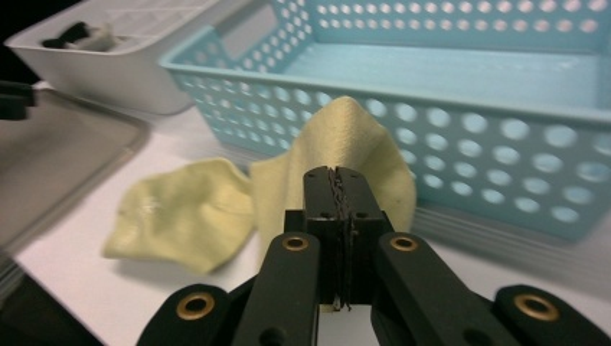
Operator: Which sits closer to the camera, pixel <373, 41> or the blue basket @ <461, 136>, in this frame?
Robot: The blue basket @ <461, 136> is closer.
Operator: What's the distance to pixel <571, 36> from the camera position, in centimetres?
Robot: I'd say 25.2 cm.
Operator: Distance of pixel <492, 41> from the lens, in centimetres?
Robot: Looks like 28.3 cm.
